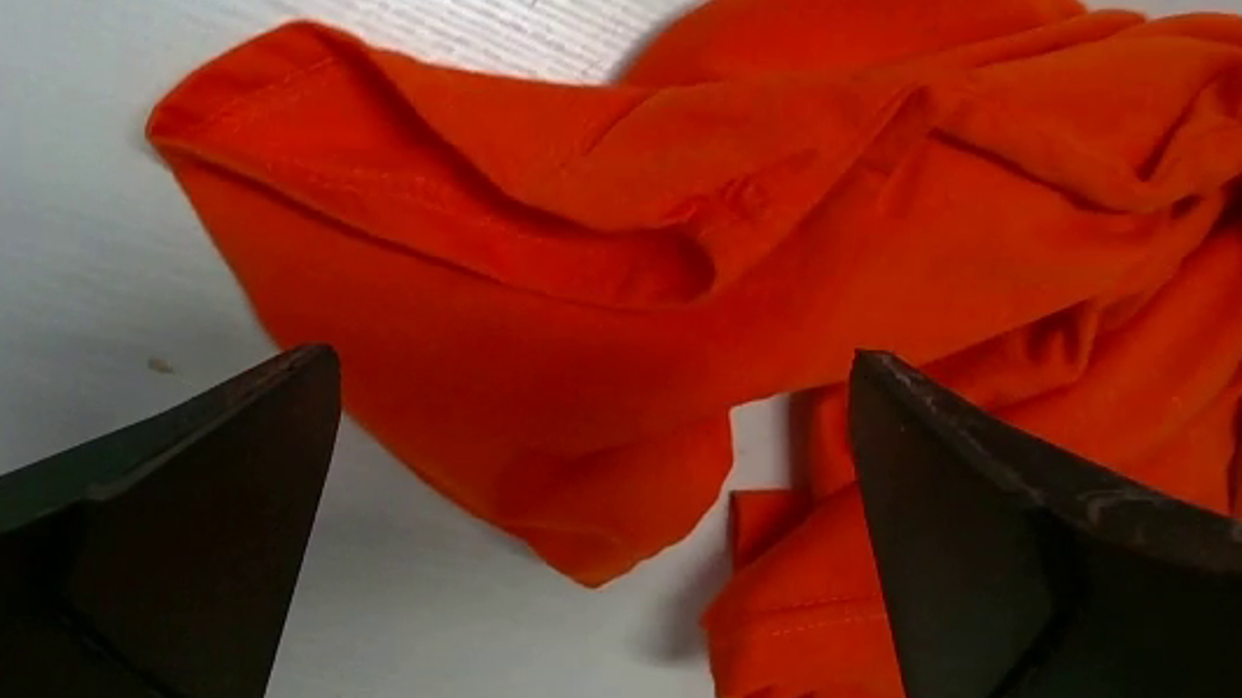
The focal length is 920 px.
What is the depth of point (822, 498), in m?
0.27
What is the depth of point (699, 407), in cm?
21.9
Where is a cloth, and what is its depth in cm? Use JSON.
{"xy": [1110, 220], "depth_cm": 24.5}
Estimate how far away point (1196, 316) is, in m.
0.28
